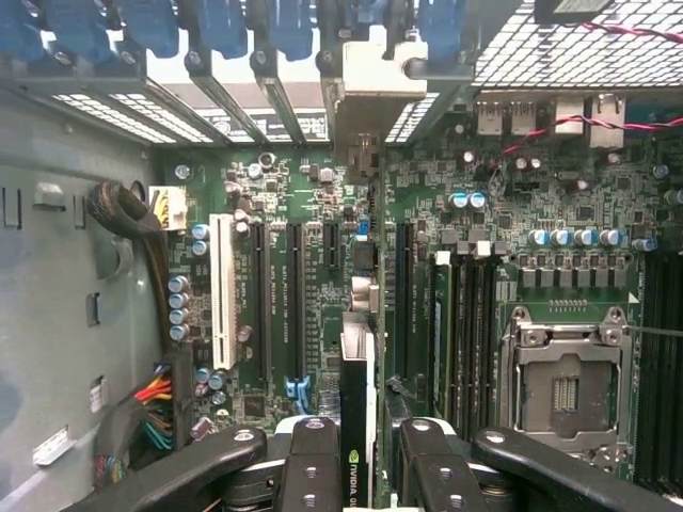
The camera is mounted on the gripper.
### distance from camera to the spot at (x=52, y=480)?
Around 15.8 centimetres

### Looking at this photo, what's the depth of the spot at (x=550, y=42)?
Around 14.8 centimetres

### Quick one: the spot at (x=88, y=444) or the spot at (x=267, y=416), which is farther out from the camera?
The spot at (x=267, y=416)

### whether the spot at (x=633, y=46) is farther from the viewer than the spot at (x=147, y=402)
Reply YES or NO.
NO

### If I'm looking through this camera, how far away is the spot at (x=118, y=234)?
Around 18.3 centimetres

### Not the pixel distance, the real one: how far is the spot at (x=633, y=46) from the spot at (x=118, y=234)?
Around 21.7 centimetres

